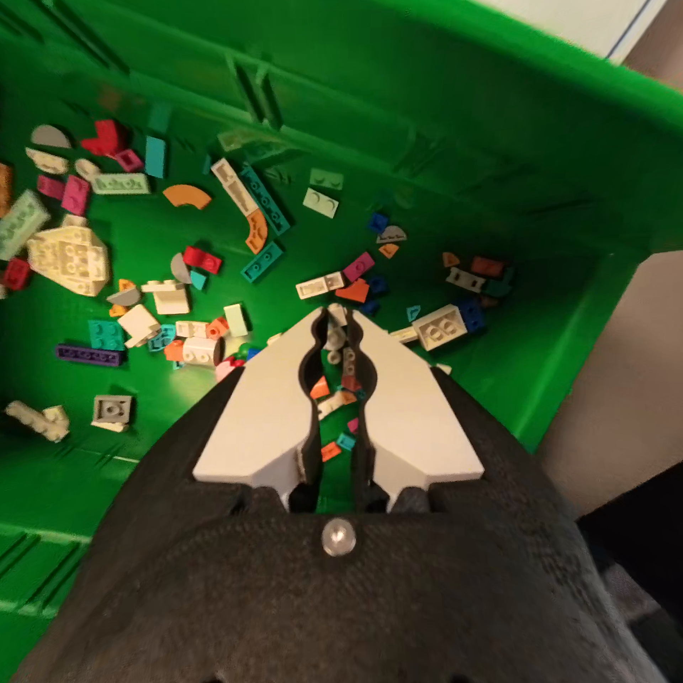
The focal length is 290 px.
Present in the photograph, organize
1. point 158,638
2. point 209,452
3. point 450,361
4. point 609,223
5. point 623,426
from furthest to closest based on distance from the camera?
point 623,426
point 450,361
point 609,223
point 209,452
point 158,638

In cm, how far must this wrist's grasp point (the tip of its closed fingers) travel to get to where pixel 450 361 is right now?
7.4

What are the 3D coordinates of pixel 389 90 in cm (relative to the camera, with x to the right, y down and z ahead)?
(1.1, -5.6, 6.4)

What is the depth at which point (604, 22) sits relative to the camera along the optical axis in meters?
0.11

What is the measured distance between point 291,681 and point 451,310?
0.475ft

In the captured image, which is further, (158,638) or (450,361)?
(450,361)

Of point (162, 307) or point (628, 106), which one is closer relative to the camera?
point (628, 106)

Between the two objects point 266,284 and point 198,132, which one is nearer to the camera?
point 198,132

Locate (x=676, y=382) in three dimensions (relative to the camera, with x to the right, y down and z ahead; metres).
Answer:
(0.217, 0.027, 0.186)

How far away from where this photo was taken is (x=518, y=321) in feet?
0.48

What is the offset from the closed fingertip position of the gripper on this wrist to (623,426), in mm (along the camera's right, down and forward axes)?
(191, 73, 42)

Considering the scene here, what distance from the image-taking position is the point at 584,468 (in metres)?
0.20

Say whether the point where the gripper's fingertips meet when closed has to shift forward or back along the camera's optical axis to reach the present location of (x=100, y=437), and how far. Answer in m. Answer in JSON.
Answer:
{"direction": "forward", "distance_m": 0.023}

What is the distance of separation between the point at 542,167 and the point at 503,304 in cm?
9.6

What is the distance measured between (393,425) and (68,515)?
0.586ft

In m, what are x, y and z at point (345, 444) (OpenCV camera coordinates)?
(0.003, 0.066, 0.183)

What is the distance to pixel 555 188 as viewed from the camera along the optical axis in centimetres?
8.2

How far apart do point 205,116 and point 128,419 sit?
0.16 metres

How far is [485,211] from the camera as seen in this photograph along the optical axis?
0.362 ft

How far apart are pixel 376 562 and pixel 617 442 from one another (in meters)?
0.24

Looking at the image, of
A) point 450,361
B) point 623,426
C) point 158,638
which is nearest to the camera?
point 158,638

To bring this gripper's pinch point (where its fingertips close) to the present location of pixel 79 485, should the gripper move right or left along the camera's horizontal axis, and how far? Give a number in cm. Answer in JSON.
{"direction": "left", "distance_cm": 14.6}

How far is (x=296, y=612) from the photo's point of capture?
42 mm

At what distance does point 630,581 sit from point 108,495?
209.2 centimetres

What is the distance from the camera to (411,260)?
0.505 ft

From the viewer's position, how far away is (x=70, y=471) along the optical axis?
0.16 m

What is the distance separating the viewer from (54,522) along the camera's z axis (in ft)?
0.46
